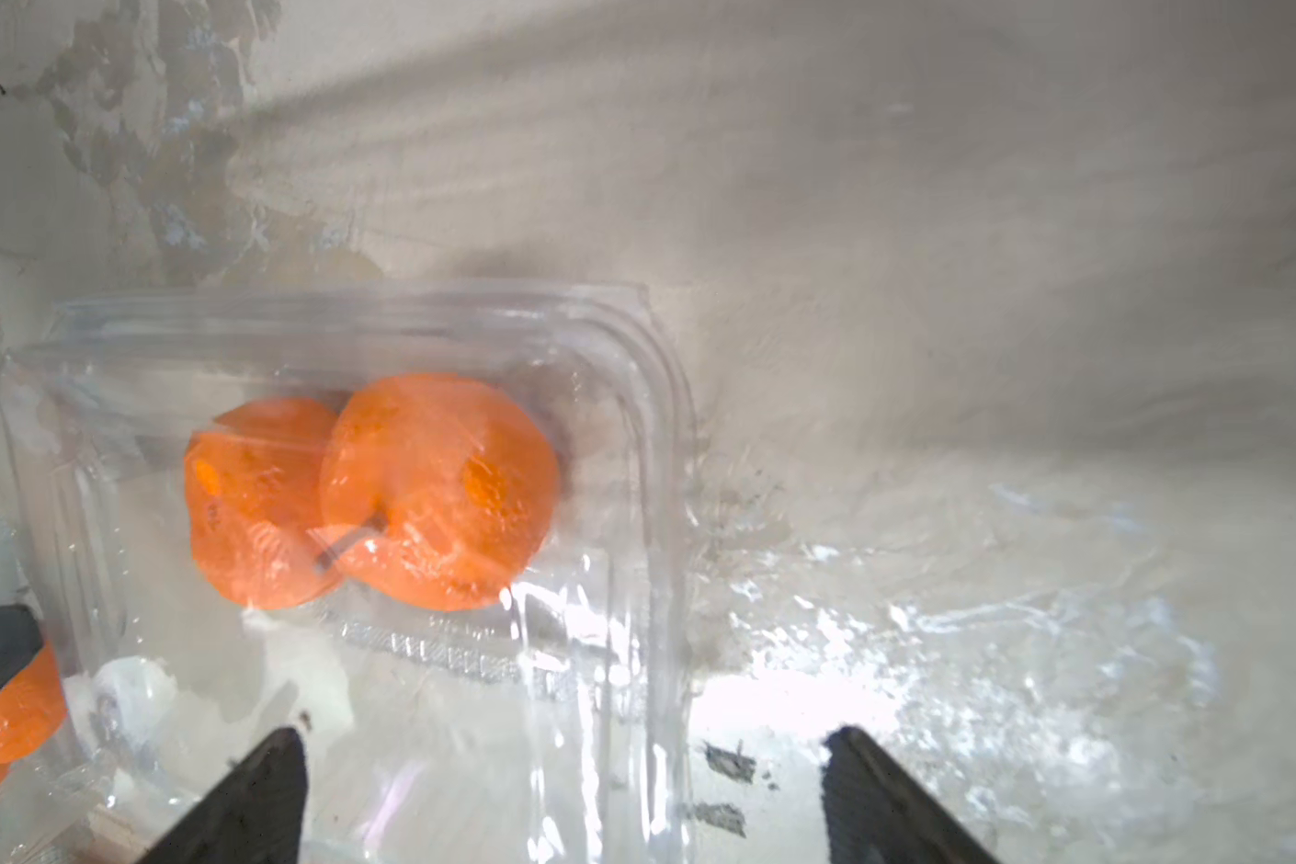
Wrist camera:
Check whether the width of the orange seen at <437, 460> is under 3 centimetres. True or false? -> False
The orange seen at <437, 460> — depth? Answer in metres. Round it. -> Approx. 0.14 metres
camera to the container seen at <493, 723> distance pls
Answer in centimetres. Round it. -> Approx. 20 centimetres
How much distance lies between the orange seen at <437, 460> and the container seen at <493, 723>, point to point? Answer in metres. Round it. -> Approx. 0.10 metres
